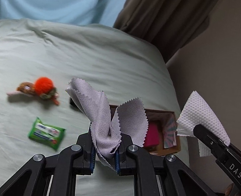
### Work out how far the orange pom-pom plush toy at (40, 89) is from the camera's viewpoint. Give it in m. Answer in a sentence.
Measured from the camera, the orange pom-pom plush toy at (40, 89) is 0.355 m away.

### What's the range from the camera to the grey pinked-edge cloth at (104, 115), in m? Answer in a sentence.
The grey pinked-edge cloth at (104, 115) lies at roughly 0.097 m from the camera.

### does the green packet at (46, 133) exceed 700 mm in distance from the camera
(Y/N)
N

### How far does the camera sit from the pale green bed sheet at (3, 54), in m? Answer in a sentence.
The range from the camera to the pale green bed sheet at (3, 54) is 0.361 m.

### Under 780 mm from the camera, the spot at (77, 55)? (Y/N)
Y

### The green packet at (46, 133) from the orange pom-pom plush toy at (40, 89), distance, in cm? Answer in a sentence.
The segment joining the green packet at (46, 133) and the orange pom-pom plush toy at (40, 89) has a length of 14.8 cm.

